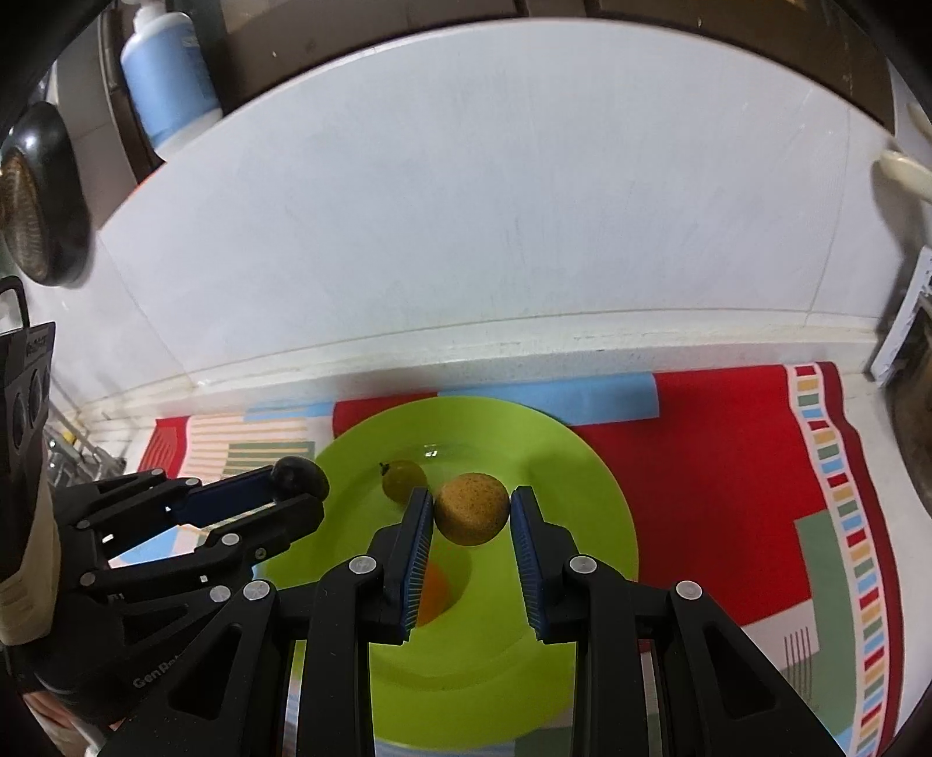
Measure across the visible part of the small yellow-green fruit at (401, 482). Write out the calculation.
Actual size ≈ 2.7 cm
Edge pixels: (381, 487), (426, 476)
Apparent size = √((426 − 381)² + (487 − 476)²) = 46 px
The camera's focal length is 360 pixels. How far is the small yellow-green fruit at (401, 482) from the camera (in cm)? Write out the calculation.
Depth = focal length × actual size ÷ apparent size = 360 × 2.7 ÷ 46 = 21.1 cm
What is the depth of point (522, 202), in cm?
16.9
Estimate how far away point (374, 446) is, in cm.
23.5
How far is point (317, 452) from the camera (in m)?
0.26
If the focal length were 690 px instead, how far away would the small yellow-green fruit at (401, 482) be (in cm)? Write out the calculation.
Depth = focal length × actual size ÷ apparent size = 690 × 2.7 ÷ 46 = 40.5 cm
